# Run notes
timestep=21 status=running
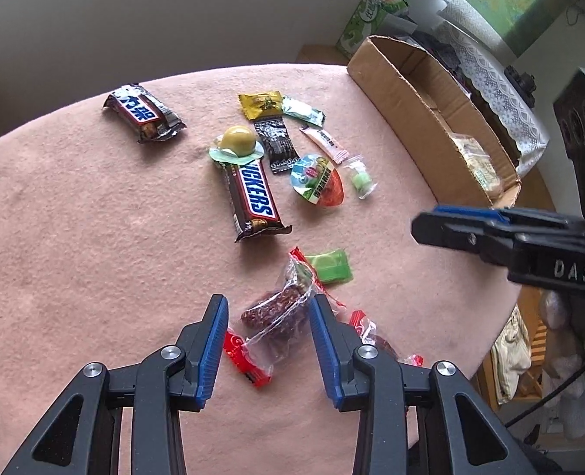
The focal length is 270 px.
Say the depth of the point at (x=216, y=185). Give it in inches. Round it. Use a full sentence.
The range from the camera to the point at (x=216, y=185) is 7 inches.
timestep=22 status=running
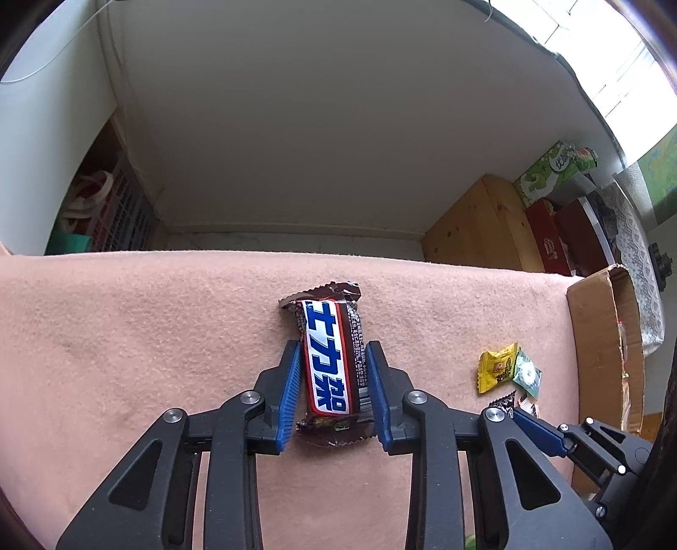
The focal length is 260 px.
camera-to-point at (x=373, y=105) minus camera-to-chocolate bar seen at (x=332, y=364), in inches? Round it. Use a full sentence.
The depth of the point at (x=373, y=105) exceeds that of the chocolate bar seen at (x=332, y=364) by 13 inches.
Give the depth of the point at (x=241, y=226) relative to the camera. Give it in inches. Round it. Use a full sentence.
The image puts the point at (x=241, y=226) at a depth of 33 inches.
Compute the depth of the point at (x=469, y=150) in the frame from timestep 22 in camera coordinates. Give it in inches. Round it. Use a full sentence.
The distance from the camera to the point at (x=469, y=150) in the frame from timestep 22 is 22 inches.
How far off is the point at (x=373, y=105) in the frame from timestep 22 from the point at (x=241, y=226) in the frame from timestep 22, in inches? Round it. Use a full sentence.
Measured in 3D, the distance from the point at (x=241, y=226) in the frame from timestep 22 to the point at (x=373, y=105) in the frame from timestep 22 is 23 inches.
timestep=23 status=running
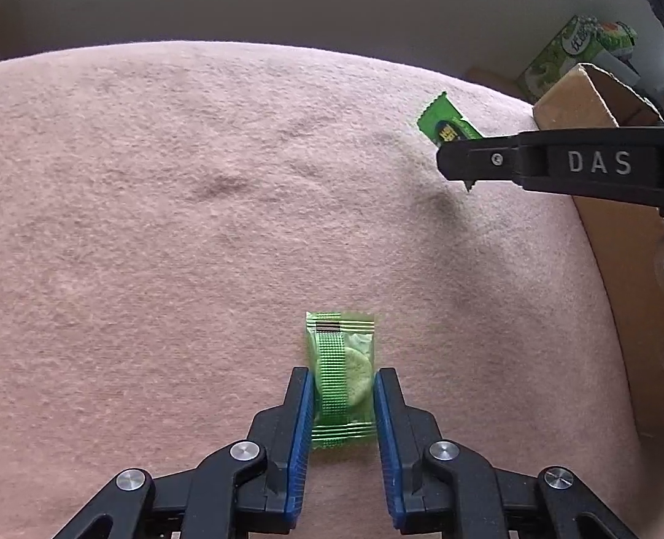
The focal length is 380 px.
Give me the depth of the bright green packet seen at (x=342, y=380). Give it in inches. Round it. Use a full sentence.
The bright green packet seen at (x=342, y=380) appears at a camera distance of 5 inches.
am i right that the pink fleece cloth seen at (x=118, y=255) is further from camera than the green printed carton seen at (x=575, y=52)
No
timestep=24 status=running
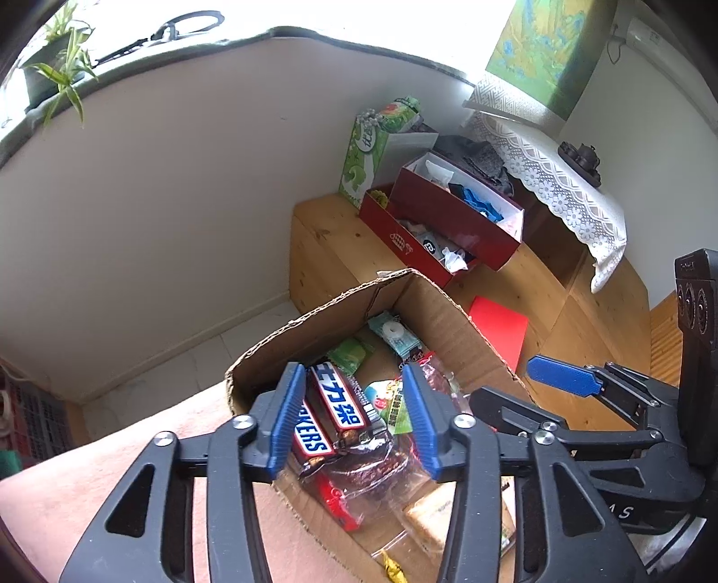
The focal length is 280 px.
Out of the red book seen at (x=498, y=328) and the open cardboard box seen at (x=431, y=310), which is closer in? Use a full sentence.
Between the red book seen at (x=498, y=328) and the open cardboard box seen at (x=431, y=310), the one that comes first in depth is the open cardboard box.
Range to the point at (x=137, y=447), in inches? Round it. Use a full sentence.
In this image, the depth of the point at (x=137, y=447) is roughly 6 inches.
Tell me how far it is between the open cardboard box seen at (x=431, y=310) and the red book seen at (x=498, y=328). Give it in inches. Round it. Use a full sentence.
The distance of the open cardboard box seen at (x=431, y=310) from the red book seen at (x=498, y=328) is about 17 inches.
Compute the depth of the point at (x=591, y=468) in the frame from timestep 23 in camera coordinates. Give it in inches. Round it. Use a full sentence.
The estimated depth of the point at (x=591, y=468) in the frame from timestep 23 from the camera is 6 inches.
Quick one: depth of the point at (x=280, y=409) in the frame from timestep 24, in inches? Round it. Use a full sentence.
The point at (x=280, y=409) in the frame from timestep 24 has a depth from the camera of 3 inches.
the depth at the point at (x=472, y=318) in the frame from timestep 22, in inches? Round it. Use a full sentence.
From the lens, the point at (x=472, y=318) in the frame from timestep 22 is about 6 inches away.
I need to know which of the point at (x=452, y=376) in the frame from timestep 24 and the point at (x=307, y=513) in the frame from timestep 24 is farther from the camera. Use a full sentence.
Ranking the point at (x=452, y=376) in the frame from timestep 24 and the point at (x=307, y=513) in the frame from timestep 24 by depth, the farther comes out as the point at (x=452, y=376) in the frame from timestep 24.
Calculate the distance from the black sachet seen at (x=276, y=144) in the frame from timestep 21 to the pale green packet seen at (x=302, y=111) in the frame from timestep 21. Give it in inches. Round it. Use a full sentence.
From the black sachet seen at (x=276, y=144) in the frame from timestep 21 to the pale green packet seen at (x=302, y=111) in the frame from timestep 21 it is 2 inches.
